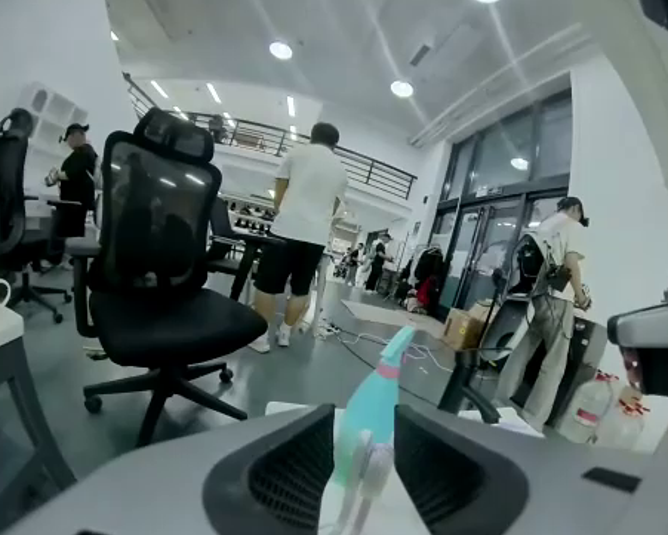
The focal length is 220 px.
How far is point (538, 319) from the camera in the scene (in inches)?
37.85

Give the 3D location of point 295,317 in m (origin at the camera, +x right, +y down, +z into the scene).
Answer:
(-0.284, 0.360, 1.589)

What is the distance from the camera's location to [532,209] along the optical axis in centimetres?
261.3

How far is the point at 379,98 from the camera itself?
5019 millimetres

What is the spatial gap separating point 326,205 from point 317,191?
105 millimetres

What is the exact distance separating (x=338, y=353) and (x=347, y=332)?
546mm

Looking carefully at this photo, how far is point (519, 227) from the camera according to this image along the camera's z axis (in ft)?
8.855

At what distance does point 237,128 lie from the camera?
549.6 centimetres

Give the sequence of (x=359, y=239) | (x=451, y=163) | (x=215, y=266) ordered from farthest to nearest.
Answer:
(x=359, y=239), (x=451, y=163), (x=215, y=266)

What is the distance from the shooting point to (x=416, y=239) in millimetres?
5228

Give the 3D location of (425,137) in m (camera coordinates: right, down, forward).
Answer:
(2.343, -3.582, 5.388)

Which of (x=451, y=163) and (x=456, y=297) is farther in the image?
(x=451, y=163)

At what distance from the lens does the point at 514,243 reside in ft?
9.049

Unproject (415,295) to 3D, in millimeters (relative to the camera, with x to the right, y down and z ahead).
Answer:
(1665, 557, 4345)

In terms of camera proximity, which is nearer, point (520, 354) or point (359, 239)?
point (520, 354)

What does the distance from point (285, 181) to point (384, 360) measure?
1.464 metres

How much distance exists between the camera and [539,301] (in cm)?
95.3

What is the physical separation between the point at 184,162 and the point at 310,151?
0.823 m

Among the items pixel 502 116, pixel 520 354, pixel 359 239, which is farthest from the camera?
pixel 359 239

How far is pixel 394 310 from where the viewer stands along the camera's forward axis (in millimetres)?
3921

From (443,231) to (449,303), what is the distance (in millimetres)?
1780

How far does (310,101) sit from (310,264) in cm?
621.8

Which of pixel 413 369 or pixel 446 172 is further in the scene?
pixel 446 172
